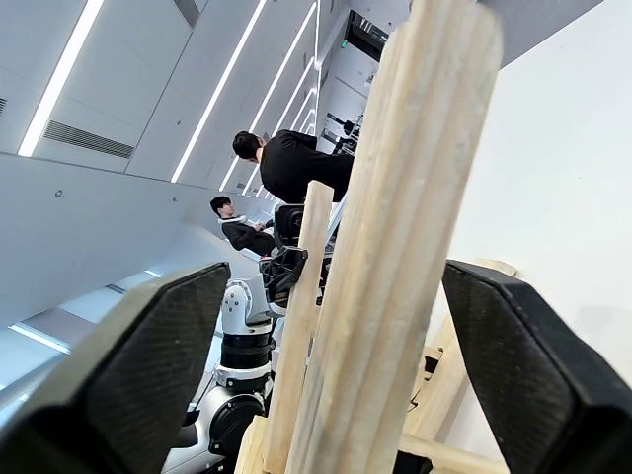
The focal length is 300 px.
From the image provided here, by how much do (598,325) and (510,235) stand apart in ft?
0.420

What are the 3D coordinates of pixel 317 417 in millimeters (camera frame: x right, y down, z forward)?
(-2, 40, 72)

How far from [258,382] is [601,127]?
0.451 m

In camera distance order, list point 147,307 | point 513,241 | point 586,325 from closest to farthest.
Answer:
point 147,307, point 586,325, point 513,241

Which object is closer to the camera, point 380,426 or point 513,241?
point 380,426

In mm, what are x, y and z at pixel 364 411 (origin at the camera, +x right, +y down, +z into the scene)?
(9, 37, 69)

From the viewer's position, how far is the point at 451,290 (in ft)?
0.298

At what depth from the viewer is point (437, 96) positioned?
6.5 cm

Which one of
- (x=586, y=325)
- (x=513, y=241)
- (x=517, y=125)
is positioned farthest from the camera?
(x=517, y=125)

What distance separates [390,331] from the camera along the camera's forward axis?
0.067 metres

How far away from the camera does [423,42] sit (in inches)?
2.44

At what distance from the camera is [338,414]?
0.228 ft

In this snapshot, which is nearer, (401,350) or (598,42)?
(401,350)

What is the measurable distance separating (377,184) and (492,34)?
1.53 inches

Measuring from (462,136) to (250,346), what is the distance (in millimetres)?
389

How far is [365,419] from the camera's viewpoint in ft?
0.229

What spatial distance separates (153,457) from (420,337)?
2.48 inches

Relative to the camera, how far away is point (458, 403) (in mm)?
249

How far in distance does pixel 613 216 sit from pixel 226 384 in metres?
0.427

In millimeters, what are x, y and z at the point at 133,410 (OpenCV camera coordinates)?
(-37, 30, 57)

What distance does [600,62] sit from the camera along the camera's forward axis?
28.1 cm

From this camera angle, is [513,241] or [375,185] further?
[513,241]

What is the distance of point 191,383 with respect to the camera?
0.080 m
